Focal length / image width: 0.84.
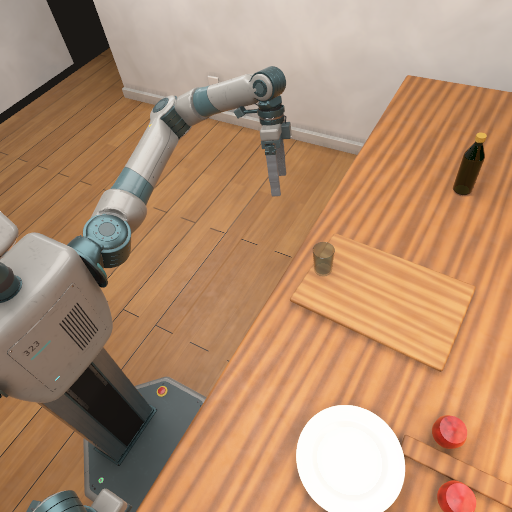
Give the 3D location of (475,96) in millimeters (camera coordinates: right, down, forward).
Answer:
(998, -725, 1971)

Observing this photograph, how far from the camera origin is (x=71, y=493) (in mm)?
633

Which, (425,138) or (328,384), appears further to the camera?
(425,138)

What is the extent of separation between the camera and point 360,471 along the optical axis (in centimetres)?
104.8

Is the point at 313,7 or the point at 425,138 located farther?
the point at 313,7

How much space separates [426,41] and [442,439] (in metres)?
2.21

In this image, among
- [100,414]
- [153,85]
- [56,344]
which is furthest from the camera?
[153,85]

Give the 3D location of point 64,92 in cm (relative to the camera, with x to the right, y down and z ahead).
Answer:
(-185.9, -158.7, 420.6)

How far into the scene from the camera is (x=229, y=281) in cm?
257.4

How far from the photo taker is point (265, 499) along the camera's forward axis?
3.397ft

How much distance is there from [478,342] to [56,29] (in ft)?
15.50

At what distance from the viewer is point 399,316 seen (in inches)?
50.65

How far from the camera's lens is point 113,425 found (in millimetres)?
1610

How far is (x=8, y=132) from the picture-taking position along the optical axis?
12.642ft

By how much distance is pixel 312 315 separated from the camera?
133.9cm

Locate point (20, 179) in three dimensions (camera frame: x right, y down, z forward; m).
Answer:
(-1.850, -0.601, 3.404)

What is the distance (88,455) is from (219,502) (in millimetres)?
964

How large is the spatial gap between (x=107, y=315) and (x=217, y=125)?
2804 millimetres

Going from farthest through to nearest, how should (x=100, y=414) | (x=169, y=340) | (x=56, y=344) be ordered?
(x=169, y=340) → (x=100, y=414) → (x=56, y=344)

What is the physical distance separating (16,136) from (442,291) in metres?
3.82

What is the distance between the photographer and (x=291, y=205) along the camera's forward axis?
2922mm

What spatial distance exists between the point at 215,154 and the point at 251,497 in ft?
8.87

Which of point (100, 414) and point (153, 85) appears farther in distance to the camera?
point (153, 85)
